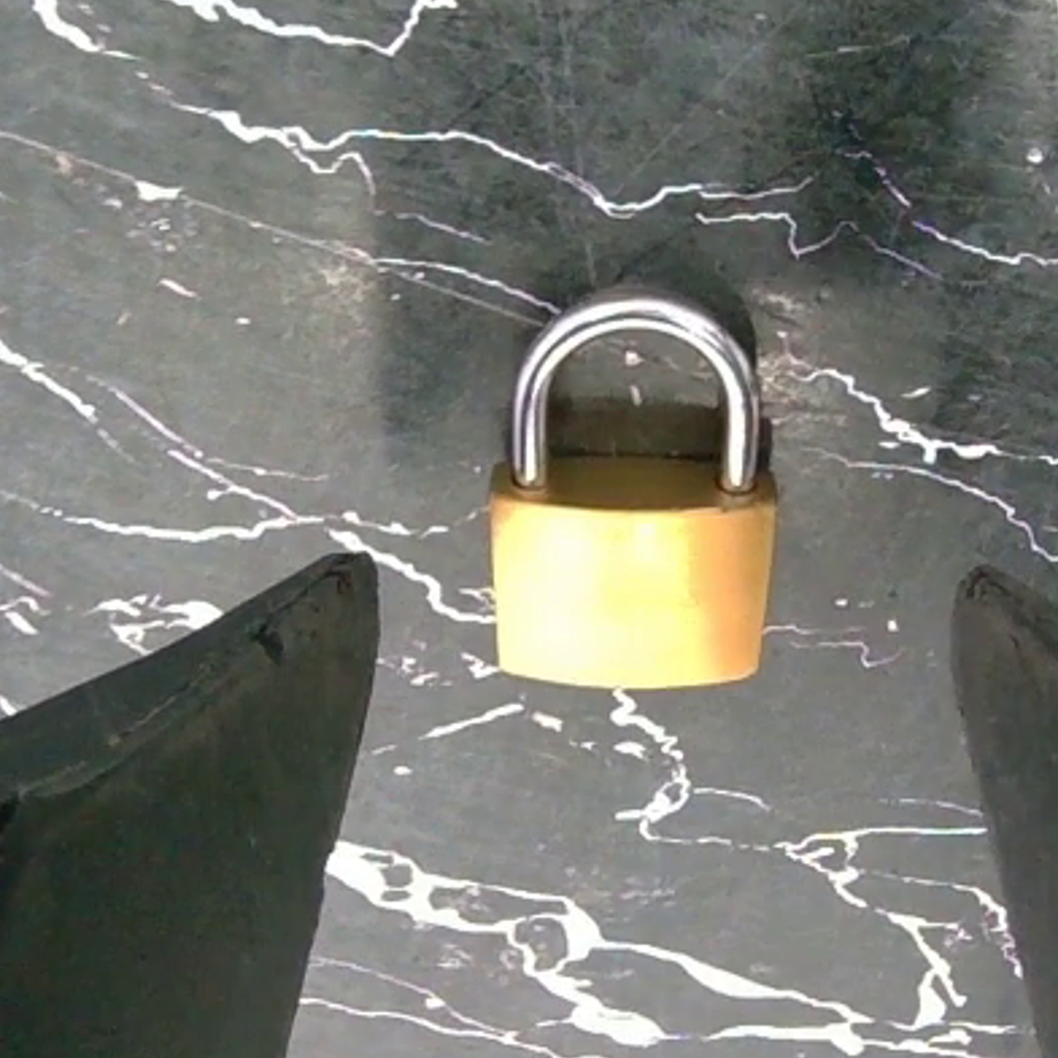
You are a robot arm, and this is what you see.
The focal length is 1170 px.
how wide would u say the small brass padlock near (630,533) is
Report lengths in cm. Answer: ~3.6cm
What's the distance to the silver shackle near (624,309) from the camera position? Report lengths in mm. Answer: ~138mm
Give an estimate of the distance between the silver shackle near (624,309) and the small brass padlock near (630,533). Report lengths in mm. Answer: ~28mm
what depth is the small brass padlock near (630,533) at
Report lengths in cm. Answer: ~14.5cm
